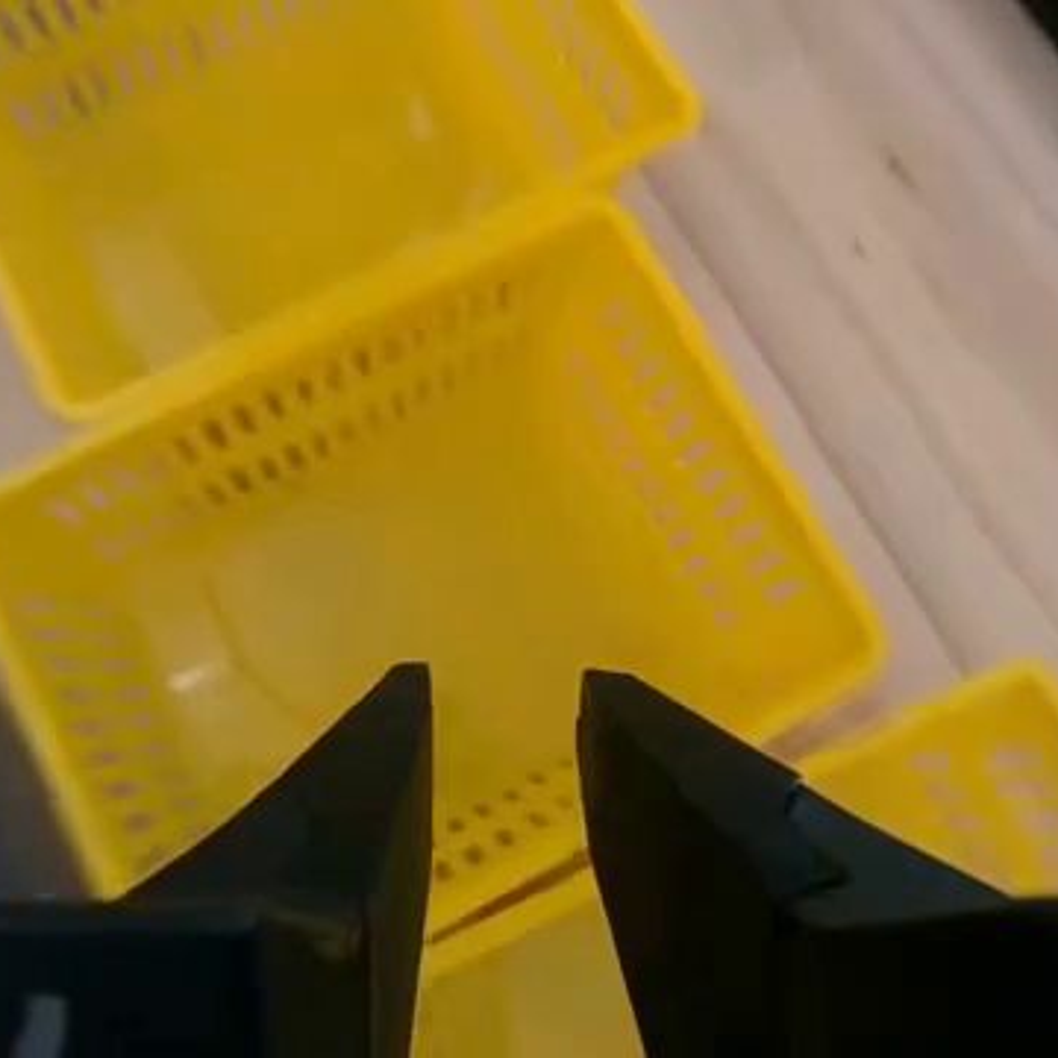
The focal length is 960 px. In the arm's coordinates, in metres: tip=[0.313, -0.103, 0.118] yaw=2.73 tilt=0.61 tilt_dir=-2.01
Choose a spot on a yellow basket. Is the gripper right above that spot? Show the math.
Yellow basket: at (454, 480)
Going straight down, the gripper lands at: (465, 740)
Offset right in the image ≈ -0.002 m
Offset up in the image ≈ 0.065 m
Image right, in the arm's axes = (cos(yaw), sin(yaw)) = (cos(2.73), sin(2.73)) = (-0.916, 0.400)
Image up, in the arm's axes = (-sin(yaw), cos(yaw)) = (-0.400, -0.916)
Move = offset right * image right + offset up * image up = -0.002 * (-0.916, 0.400) + 0.065 * (-0.400, -0.916) = (-0.024, -0.060) m
Goal = tip + move = (0.313, -0.103) + (-0.024, -0.060) = (0.289, -0.163) m
Distance to move = sqrt((-0.024)^2 + (-0.060)^2) = 0.065 m
Lined up (within 0.02 m)? 0.065 >= 0.02, so no
